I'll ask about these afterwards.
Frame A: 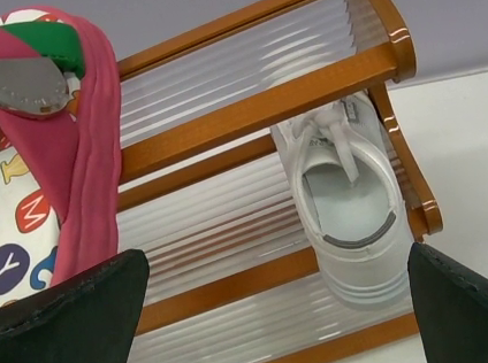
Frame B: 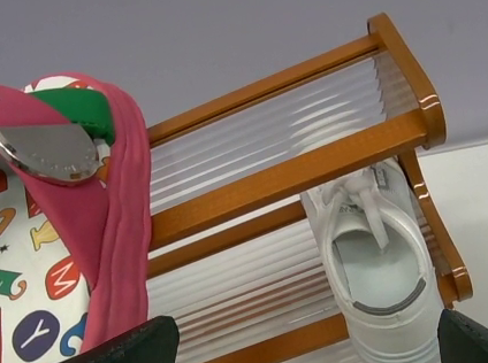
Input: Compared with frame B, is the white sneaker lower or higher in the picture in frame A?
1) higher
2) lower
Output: 1) higher
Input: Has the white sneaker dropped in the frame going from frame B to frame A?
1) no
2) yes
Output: 1) no
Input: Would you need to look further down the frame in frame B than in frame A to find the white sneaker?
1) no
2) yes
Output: 2) yes
